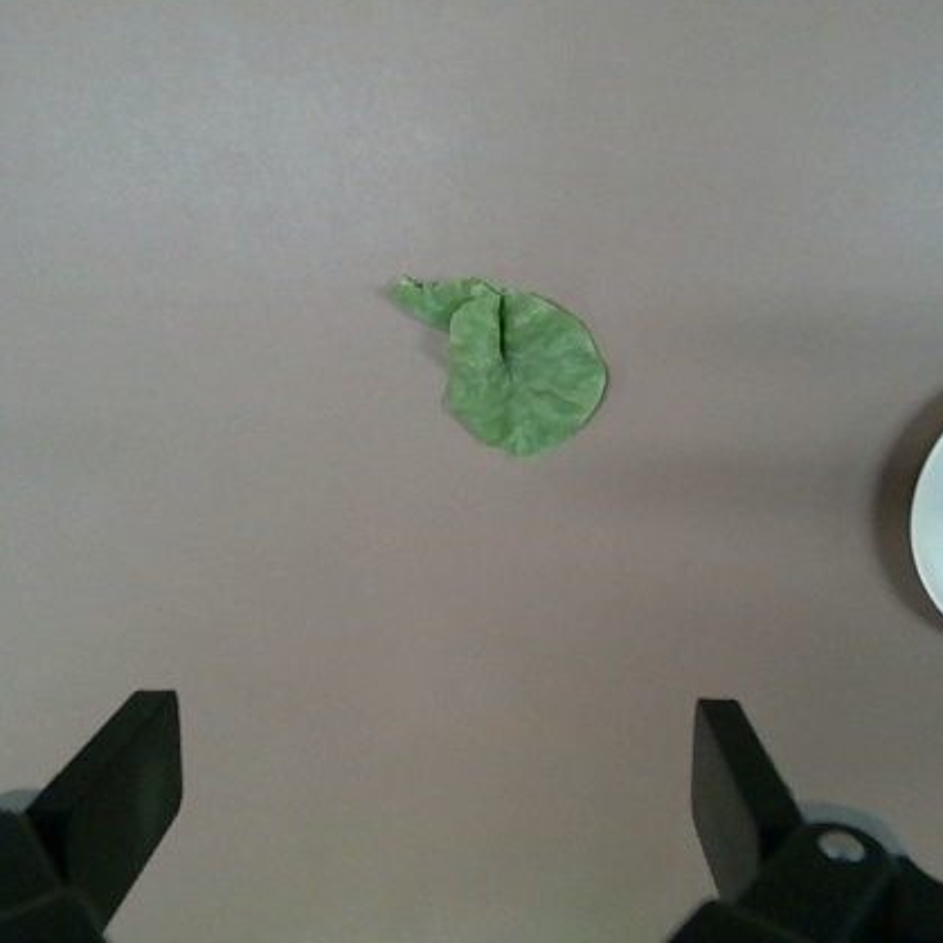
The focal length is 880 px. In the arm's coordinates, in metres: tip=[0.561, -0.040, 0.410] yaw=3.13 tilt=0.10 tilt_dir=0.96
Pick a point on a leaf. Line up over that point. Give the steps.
Leaf: at (527, 370)
Going straight down, the gripper lands at: (513, 400)
Offset right in the image ~ 0.010 m
Offset up in the image ~ 0.020 m
Image right, in the arm's axes = (cos(yaw), sin(yaw)) = (cos(3.13), sin(3.13)) = (-1.000, 0.012)
Image up, in the arm's axes = (-sin(yaw), cos(yaw)) = (-0.012, -1.000)
Move = offset right * image right + offset up * image up = 0.010 * (-1.000, 0.012) + 0.020 * (-0.012, -1.000) = (-0.010, -0.020) m
New position = tip + move = (0.561, -0.040) + (-0.010, -0.020) = (0.551, -0.060) m
Length of the move = sqrt((-0.010)**2 + (-0.020)**2) = 0.022 m
Lined up before the move (within 0.02 m)? 0.022 >= 0.02, so no
